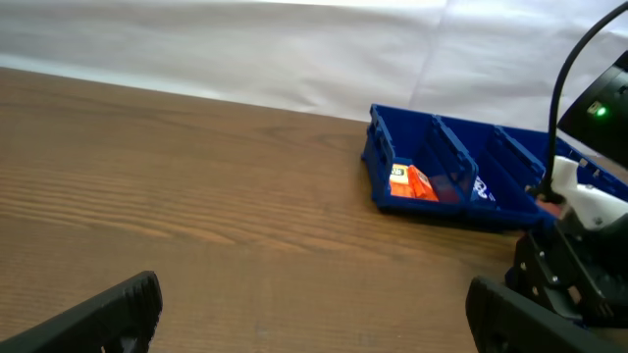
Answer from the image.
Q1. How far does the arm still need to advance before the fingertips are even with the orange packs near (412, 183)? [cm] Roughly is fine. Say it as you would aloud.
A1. Twenty-nine centimetres.

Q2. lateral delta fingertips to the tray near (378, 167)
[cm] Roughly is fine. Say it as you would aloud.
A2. Right: seven centimetres.

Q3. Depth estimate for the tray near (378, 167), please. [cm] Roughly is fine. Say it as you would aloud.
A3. Forty centimetres.

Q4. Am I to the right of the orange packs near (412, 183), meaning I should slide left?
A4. No.

